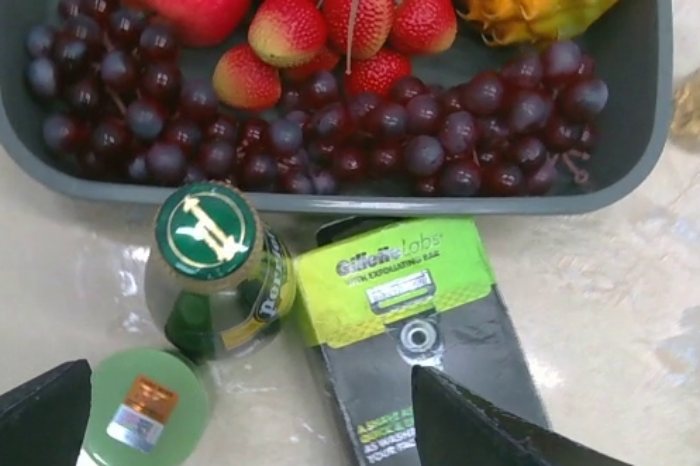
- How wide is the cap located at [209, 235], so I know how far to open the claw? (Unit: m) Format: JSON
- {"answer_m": 0.025}
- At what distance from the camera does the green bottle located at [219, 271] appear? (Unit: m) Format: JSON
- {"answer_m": 0.134}
